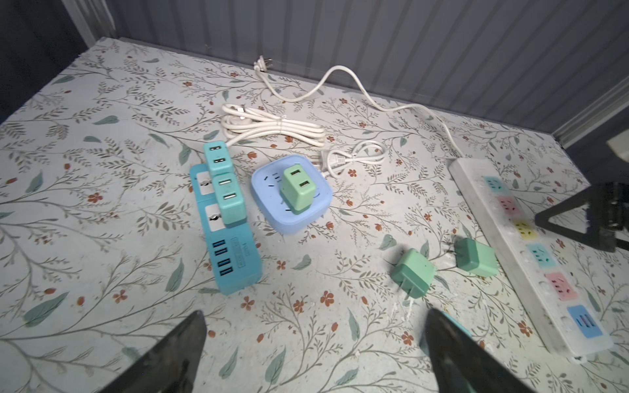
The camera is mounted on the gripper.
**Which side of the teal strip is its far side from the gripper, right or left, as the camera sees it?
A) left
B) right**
A)

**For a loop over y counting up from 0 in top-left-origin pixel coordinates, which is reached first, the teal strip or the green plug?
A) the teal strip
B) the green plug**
B)

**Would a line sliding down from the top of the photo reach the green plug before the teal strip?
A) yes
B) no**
A)

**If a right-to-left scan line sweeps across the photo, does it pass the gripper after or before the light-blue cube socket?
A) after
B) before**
B)

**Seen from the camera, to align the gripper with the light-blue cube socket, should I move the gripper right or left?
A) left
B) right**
A)

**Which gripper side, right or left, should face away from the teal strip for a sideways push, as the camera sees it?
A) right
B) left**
A)

